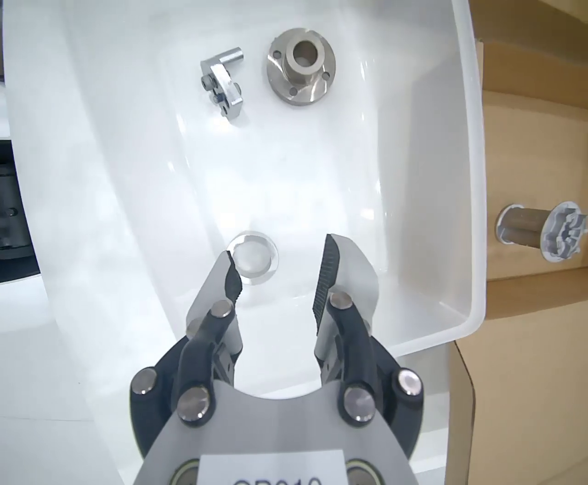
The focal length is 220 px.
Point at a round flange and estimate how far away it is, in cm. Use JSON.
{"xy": [302, 66], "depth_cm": 16.2}
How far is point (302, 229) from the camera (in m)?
0.212
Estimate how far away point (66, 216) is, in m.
0.191
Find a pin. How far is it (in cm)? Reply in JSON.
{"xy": [223, 85], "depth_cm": 16.2}
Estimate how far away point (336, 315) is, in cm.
8.1
